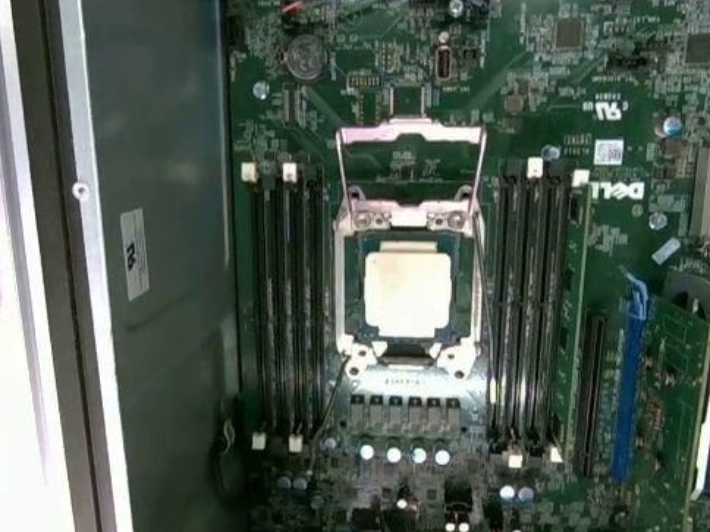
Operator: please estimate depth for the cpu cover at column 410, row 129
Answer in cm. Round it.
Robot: Estimated at 27 cm.
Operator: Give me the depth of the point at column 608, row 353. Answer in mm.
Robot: Approximately 300 mm.
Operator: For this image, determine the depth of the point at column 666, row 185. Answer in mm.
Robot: Maybe 282 mm.
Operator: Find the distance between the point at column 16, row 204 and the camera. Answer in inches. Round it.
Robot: 13 in from the camera.
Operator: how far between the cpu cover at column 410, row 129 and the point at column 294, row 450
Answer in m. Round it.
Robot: 0.17 m
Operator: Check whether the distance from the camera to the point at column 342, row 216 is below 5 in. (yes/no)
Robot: no
